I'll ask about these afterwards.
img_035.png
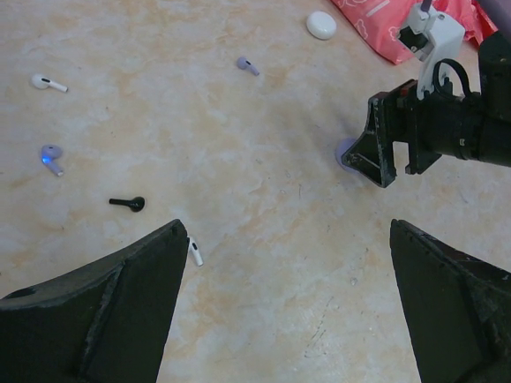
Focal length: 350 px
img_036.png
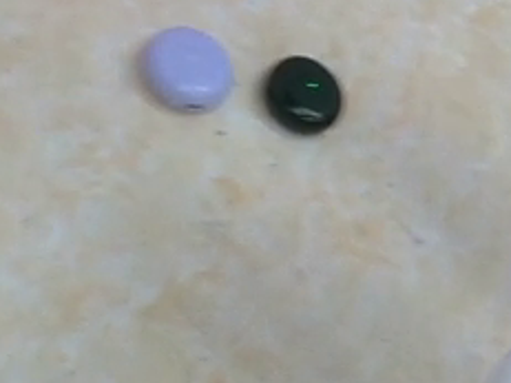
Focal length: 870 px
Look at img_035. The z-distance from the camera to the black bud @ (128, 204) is 334 mm.
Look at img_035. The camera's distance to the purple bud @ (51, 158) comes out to 333 mm.
